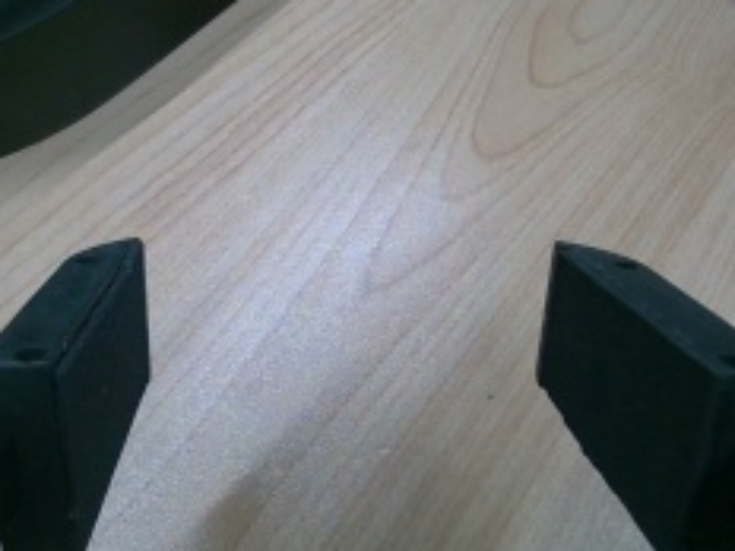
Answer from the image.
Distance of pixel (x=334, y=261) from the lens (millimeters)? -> 149 mm.
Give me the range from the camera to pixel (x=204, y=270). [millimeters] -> Around 148 mm.
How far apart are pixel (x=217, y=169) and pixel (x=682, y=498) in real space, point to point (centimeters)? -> Approximately 12.3 cm.
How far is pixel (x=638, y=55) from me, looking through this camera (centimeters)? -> Somewhere near 18.6 cm.
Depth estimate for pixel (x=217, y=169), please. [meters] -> Somewhere near 0.164 m.
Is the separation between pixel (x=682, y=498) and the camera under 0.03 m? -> No.
